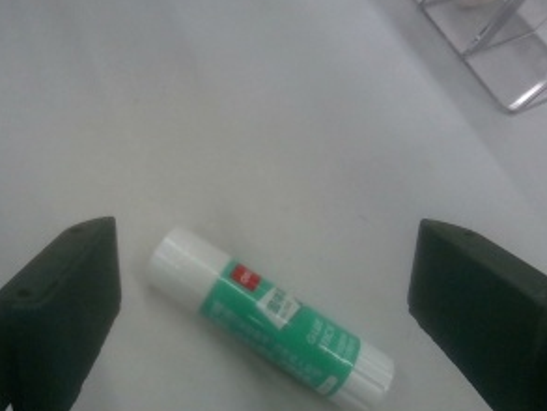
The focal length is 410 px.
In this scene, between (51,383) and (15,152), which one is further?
(15,152)

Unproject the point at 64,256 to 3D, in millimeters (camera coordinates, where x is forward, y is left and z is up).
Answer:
(72, 39, -10)

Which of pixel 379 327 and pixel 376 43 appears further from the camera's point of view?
pixel 376 43

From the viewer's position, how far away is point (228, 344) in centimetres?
16.3

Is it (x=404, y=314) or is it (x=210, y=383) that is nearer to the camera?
(x=210, y=383)

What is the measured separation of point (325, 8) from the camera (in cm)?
24.8

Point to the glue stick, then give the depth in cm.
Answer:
(271,320), 14.4 cm

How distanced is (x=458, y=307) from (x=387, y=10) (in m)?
0.222

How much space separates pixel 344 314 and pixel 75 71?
0.581ft

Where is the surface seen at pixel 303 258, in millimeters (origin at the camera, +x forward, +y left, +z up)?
(183, -13, -24)

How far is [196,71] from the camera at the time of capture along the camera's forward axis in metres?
0.213

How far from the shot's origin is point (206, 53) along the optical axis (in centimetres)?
21.9

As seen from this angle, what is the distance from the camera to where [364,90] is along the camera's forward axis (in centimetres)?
22.8

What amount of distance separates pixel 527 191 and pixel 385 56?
103mm

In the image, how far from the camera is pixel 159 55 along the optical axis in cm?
21.4

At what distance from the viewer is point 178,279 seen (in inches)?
5.78

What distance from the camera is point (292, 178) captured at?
0.199 m
